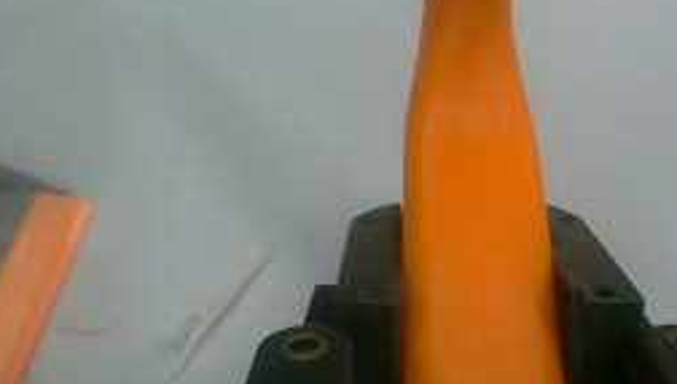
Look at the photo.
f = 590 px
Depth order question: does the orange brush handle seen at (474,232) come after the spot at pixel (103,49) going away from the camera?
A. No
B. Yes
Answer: A.
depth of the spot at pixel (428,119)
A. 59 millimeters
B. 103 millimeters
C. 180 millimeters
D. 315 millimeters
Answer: B.
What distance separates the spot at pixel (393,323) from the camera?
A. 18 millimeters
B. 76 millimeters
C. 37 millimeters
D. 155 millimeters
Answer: B.
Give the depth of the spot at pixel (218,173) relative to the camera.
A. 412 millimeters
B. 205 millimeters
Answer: B.
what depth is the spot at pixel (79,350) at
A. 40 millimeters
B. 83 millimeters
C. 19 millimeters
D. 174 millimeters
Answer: D.
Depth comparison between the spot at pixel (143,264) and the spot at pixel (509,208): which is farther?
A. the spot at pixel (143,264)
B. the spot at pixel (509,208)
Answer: A.
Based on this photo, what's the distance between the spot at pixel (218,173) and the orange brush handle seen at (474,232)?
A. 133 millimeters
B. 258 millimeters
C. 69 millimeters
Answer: A.
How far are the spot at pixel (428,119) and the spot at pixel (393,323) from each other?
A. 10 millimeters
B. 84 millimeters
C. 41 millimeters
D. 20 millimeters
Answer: C.
